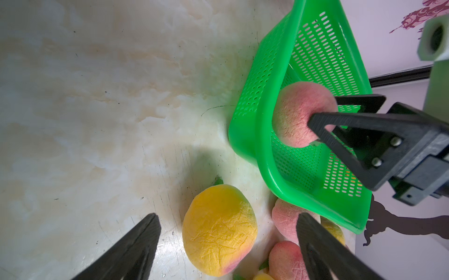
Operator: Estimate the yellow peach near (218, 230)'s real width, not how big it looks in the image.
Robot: About 2.6 inches
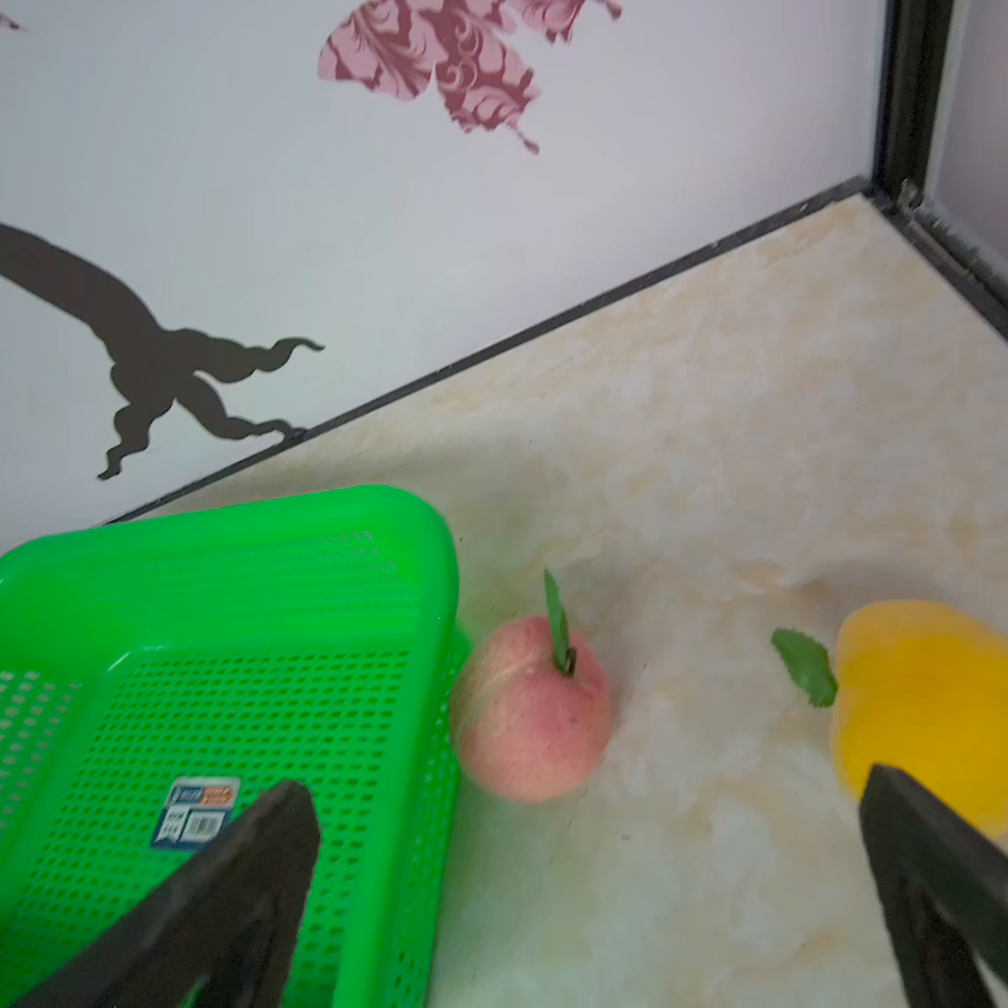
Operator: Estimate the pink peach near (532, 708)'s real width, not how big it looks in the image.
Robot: About 2.8 inches
